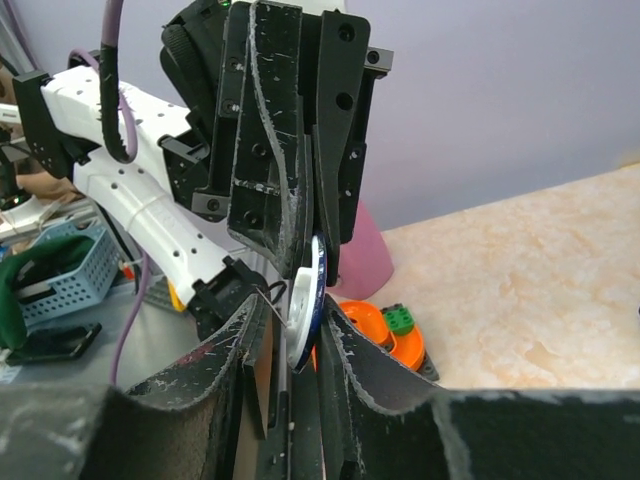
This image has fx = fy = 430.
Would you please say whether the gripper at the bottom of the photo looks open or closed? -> Mostly closed, with its tips close together
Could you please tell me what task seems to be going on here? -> Two robot grippers seem to be handling a thin round white and blue object together, perhaps passing it from one to the other.
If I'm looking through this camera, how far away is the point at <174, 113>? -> It's roughly 14.2 inches from the lens.
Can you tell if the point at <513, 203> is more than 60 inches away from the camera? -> no
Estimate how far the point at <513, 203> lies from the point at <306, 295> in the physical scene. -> Somewhere around 26.5 inches.
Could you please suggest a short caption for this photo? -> Two robot grippers at a thin round object
